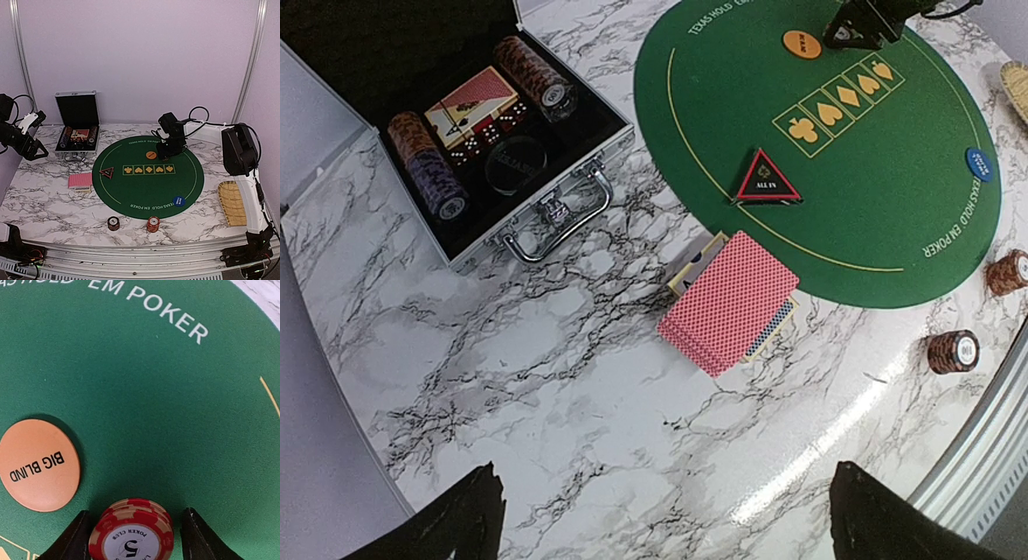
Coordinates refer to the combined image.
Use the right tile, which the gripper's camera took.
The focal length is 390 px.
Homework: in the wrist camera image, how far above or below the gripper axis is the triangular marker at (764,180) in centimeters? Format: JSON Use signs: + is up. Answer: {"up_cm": 3.3}
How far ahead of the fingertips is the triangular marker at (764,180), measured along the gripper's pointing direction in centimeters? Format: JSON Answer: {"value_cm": 29.3}
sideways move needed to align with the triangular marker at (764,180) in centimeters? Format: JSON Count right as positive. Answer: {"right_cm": 9.3}
